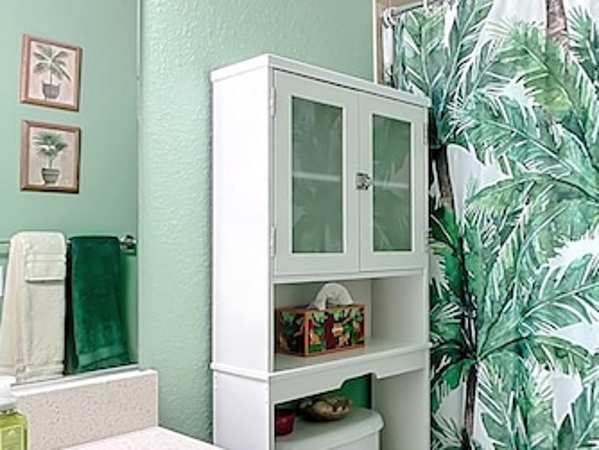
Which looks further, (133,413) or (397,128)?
(397,128)

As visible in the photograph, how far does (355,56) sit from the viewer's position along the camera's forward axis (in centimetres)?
198

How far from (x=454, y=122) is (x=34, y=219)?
1.13 m

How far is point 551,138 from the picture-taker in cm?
164

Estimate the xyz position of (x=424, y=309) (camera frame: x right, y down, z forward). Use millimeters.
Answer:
(363, 245, 1865)

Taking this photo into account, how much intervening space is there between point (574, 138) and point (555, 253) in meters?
0.30

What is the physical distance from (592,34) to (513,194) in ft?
1.46

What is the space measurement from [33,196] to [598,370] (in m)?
1.33

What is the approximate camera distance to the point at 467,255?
72.1 inches

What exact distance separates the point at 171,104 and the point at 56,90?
0.82 ft

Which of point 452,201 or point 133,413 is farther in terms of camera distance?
point 452,201

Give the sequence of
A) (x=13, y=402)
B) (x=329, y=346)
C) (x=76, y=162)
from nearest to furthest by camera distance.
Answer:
1. (x=13, y=402)
2. (x=76, y=162)
3. (x=329, y=346)

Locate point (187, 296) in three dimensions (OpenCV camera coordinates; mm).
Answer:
(-253, 167, 1551)

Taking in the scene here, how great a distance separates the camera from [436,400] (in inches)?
74.5

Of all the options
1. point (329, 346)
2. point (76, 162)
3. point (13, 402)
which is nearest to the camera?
point (13, 402)

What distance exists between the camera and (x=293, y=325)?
166 centimetres

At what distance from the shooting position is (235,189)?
1538 mm

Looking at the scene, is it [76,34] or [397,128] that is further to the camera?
[397,128]

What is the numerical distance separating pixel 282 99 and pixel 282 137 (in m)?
0.08

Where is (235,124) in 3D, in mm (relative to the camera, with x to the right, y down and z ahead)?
(-140, -229, 1545)

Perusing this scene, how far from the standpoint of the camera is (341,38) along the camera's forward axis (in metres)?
1.93

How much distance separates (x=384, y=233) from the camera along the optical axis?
1.77 metres

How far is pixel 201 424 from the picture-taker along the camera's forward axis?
157 centimetres
